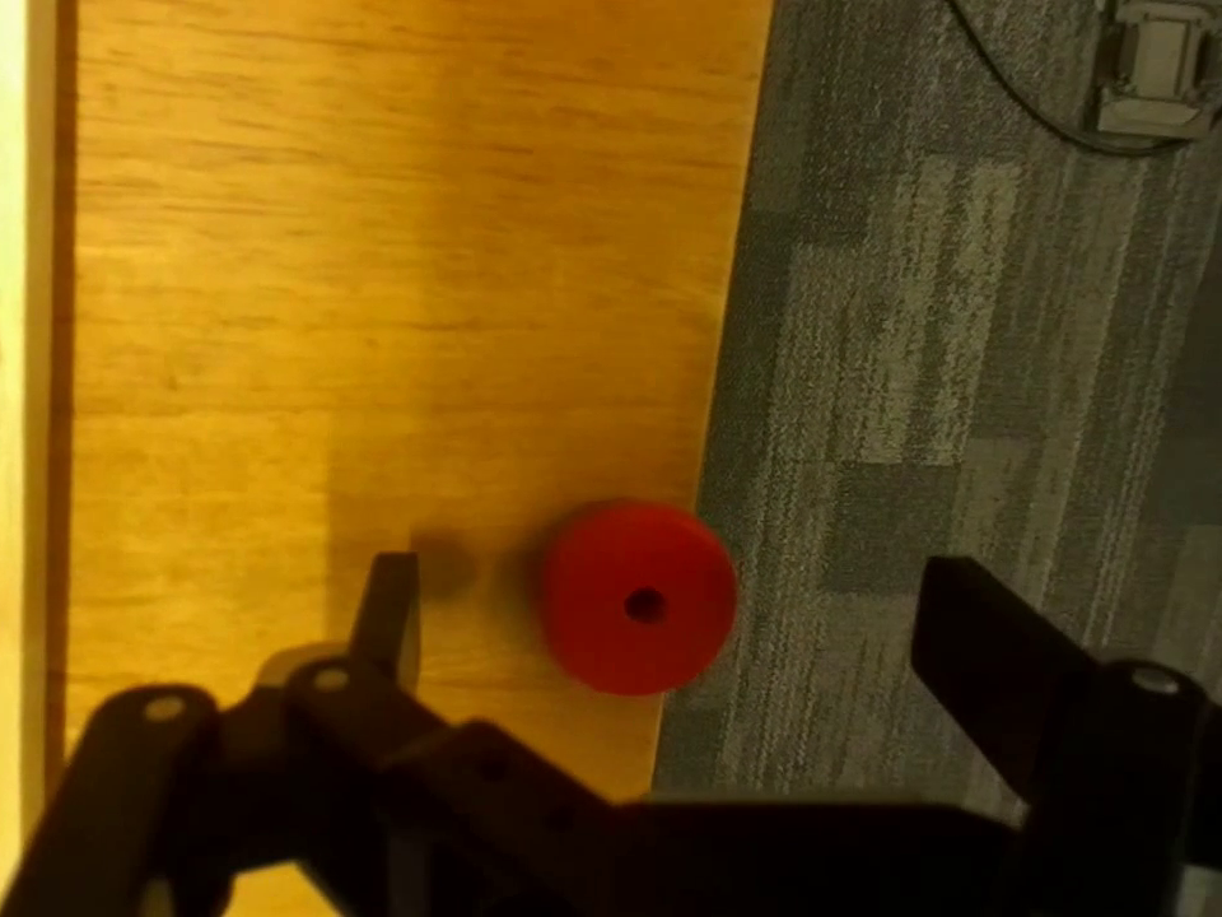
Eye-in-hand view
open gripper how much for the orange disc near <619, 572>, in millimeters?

About 37 millimeters

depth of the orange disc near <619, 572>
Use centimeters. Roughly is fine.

About 17 centimeters

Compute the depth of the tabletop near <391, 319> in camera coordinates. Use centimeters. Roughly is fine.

About 16 centimeters

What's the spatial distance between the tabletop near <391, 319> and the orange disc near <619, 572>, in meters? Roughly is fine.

About 0.06 meters

